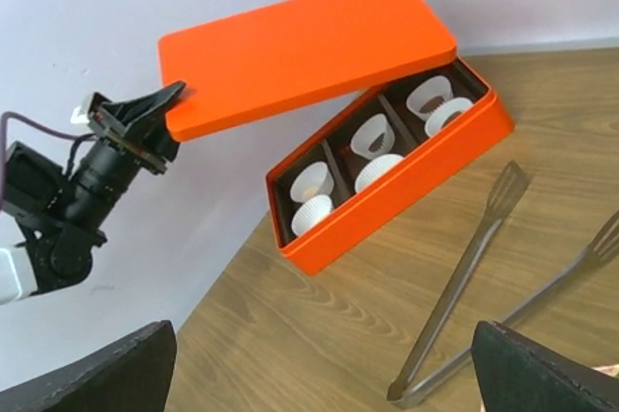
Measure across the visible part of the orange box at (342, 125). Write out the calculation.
Physical size ≈ 30.5 cm
Edge pixels: (258, 10), (403, 209)
Apparent size = √((403 − 258)² + (209 − 10)²) = 246 px
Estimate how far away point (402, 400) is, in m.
0.509
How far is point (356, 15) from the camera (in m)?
0.618
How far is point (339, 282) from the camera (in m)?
0.663
